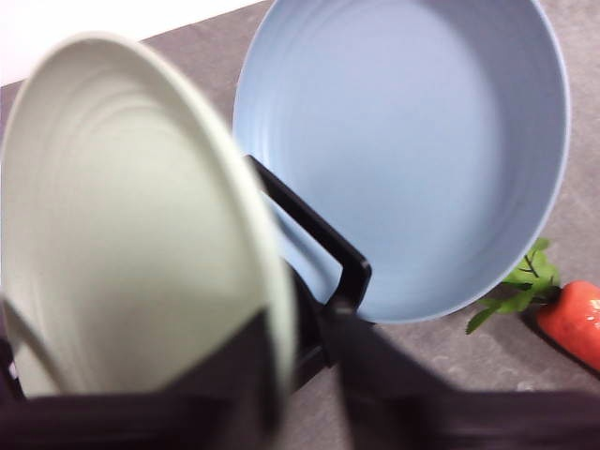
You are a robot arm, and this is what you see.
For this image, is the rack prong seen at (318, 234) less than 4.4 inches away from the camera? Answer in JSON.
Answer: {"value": false}
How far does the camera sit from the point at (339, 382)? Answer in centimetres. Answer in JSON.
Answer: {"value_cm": 11.2}
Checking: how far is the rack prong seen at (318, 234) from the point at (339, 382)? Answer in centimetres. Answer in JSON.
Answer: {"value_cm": 12.9}
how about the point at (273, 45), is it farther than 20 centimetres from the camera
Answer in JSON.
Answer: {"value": true}
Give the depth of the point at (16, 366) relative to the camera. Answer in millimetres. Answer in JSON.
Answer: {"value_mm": 225}
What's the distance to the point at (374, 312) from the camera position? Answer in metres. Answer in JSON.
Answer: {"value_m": 0.244}
